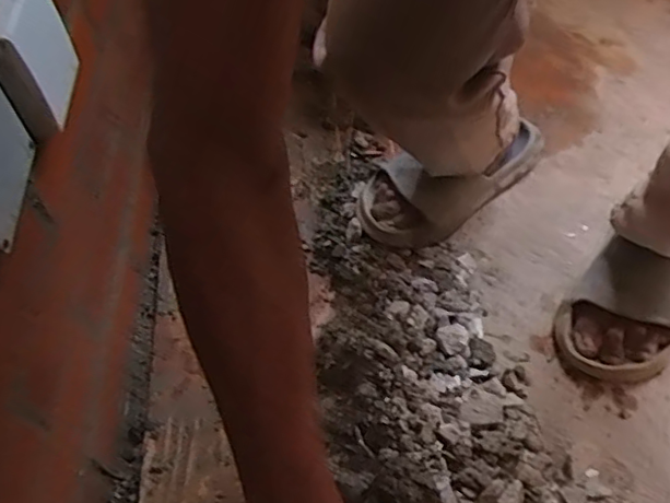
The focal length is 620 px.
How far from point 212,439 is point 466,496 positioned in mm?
248

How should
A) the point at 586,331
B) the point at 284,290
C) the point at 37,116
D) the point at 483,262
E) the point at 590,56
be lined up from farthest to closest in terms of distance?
the point at 590,56, the point at 483,262, the point at 586,331, the point at 37,116, the point at 284,290

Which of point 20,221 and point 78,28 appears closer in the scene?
point 20,221

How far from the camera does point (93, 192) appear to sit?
584mm

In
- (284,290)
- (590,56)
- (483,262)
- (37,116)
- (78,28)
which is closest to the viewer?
(284,290)

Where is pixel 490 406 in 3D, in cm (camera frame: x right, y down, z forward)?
(15.2, 15.3, 61.3)

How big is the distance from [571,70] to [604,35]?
0.342 ft

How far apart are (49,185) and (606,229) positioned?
609 millimetres

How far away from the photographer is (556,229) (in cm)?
77.5

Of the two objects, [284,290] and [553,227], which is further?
[553,227]

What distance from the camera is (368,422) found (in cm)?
59.5

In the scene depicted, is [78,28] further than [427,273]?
No

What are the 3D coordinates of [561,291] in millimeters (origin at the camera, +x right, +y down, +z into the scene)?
(253, 46, 709)

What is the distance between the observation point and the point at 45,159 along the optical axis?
1.546ft

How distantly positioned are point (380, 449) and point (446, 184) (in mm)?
313

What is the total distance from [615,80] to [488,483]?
631mm

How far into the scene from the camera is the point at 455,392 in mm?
613

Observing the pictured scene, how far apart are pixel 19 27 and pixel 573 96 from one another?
724 mm

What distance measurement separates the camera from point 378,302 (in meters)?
0.680

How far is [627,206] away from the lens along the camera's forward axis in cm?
64.2

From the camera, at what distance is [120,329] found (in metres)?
0.662

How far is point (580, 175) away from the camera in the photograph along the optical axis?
0.817 metres

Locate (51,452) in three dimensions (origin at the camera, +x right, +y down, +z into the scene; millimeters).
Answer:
(-228, 162, 486)
